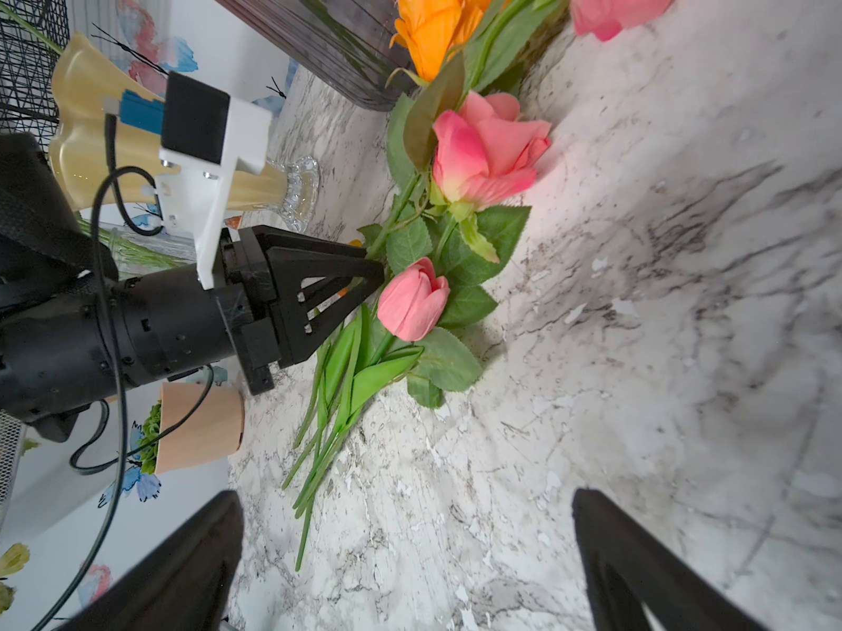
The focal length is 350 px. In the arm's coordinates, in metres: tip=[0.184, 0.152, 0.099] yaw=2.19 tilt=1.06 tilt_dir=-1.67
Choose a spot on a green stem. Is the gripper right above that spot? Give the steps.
Green stem: at (401, 200)
Where the gripper would land: (585, 460)
Gap right in the image ≈ -0.081 m
Gap up in the image ≈ 0.130 m
Image right, in the arm's axes = (cos(yaw), sin(yaw)) = (cos(2.19), sin(2.19)) = (-0.580, 0.814)
Image up, in the arm's axes = (-sin(yaw), cos(yaw)) = (-0.814, -0.580)
Move = gap right × image right + gap up × image up = -0.081 × (-0.580, 0.814) + 0.130 × (-0.814, -0.580) = (-0.059, -0.141) m
New position = tip + move = (0.184, 0.152) + (-0.059, -0.141) = (0.125, 0.011) m
Length of the move = √((-0.059)² + (-0.141)²) = 0.153 m
Lined up (within 0.02 m)? 0.153 ≥ 0.02, so no
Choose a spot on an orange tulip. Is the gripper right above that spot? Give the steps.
Orange tulip: at (436, 24)
Where the gripper would land: (585, 460)
Gap right in the image ≈ -0.045 m
Gap up in the image ≈ 0.211 m
Image right, in the arm's axes = (cos(yaw), sin(yaw)) = (cos(2.19), sin(2.19)) = (-0.580, 0.814)
Image up, in the arm's axes = (-sin(yaw), cos(yaw)) = (-0.814, -0.580)
Move = gap right × image right + gap up × image up = -0.045 × (-0.580, 0.814) + 0.211 × (-0.814, -0.580) = (-0.146, -0.159) m
New position = tip + move = (0.184, 0.152) + (-0.146, -0.159) = (0.038, -0.007) m
Length of the move = √((-0.146)² + (-0.159)²) = 0.216 m
Lined up (within 0.02 m)? 0.216 ≥ 0.02, so no
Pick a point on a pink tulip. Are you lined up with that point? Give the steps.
Pink tulip: at (412, 301)
Where the gripper would land: (585, 460)
Gap right in the image ≈ -0.069 m
Gap up in the image ≈ 0.070 m
Image right, in the arm's axes = (cos(yaw), sin(yaw)) = (cos(2.19), sin(2.19)) = (-0.580, 0.814)
Image up, in the arm's axes = (-sin(yaw), cos(yaw)) = (-0.814, -0.580)
Move = gap right × image right + gap up × image up = -0.069 × (-0.580, 0.814) + 0.070 × (-0.814, -0.580) = (-0.017, -0.097) m
New position = tip + move = (0.184, 0.152) + (-0.017, -0.097) = (0.167, 0.055) m
Length of the move = √((-0.017)² + (-0.097)²) = 0.098 m
Lined up (within 0.02 m)? 0.098 ≥ 0.02, so no
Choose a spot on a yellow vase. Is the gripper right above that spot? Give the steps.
Yellow vase: at (89, 82)
Where the gripper would land: (585, 460)
Gap right in the image ≈ -0.283 m
Gap up in the image ≈ 0.251 m
Image right, in the arm's axes = (cos(yaw), sin(yaw)) = (cos(2.19), sin(2.19)) = (-0.580, 0.814)
Image up, in the arm's axes = (-sin(yaw), cos(yaw)) = (-0.814, -0.580)
Move = gap right × image right + gap up × image up = -0.283 × (-0.580, 0.814) + 0.251 × (-0.814, -0.580) = (-0.040, -0.376) m
New position = tip + move = (0.184, 0.152) + (-0.040, -0.376) = (0.144, -0.224) m
Length of the move = √((-0.040)² + (-0.376)²) = 0.378 m
Lined up (within 0.02 m)? 0.378 ≥ 0.02, so no
